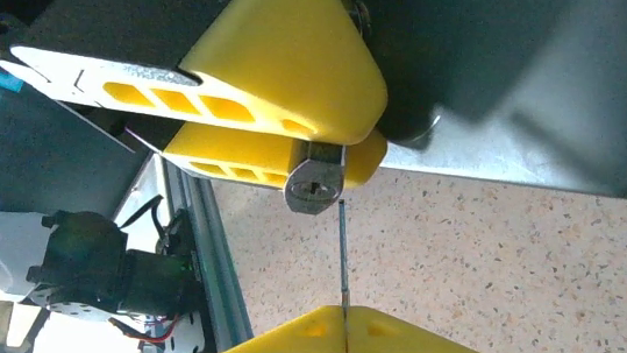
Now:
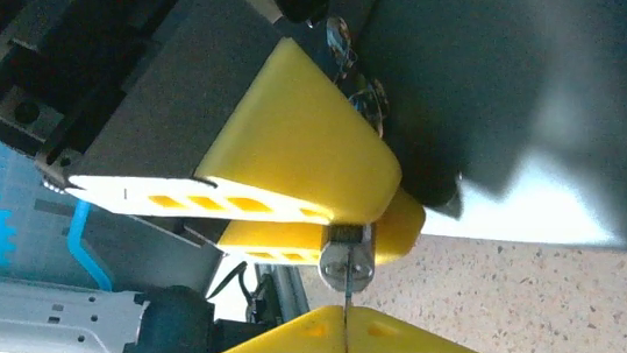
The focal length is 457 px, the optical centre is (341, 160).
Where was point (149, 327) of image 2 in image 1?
[56, 252]
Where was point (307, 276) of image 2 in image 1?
[227, 210]
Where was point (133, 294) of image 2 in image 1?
[40, 216]
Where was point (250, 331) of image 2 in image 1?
[164, 264]
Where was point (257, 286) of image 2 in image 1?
[171, 220]
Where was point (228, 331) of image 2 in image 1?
[141, 261]
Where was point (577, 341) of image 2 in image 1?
[484, 273]
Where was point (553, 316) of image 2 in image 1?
[466, 251]
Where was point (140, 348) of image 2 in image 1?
[45, 272]
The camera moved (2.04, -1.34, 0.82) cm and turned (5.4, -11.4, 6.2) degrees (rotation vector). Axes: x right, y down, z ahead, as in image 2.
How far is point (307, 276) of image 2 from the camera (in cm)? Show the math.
In image 1: (227, 210)
Lens distortion: small
With the camera's turn undone = (227, 210) rotated by (-5.4, 11.4, -6.2) degrees = (327, 259)
Shift in x = 327 − 307 = 20 px
Pixels from centre = 327 − 341 = -14 px
Depth = (focal length × move right − pixels from centre × move ahead) / shift = (457 × 2.04 − (-14) × 0.82) / 20 = (932.28 − (-11.48)) / 20 = 943.76 / 20 = 47.2 cm
